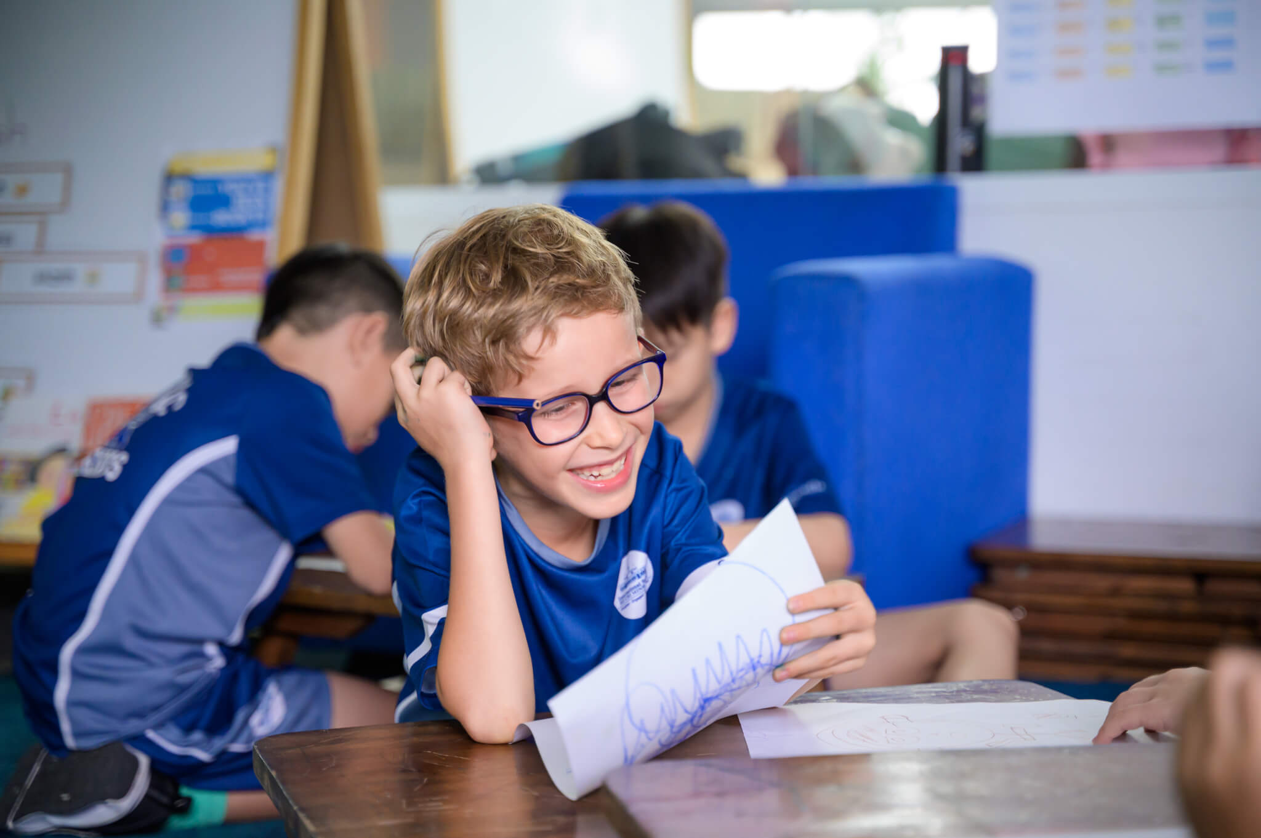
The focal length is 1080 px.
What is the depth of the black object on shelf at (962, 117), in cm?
266.6
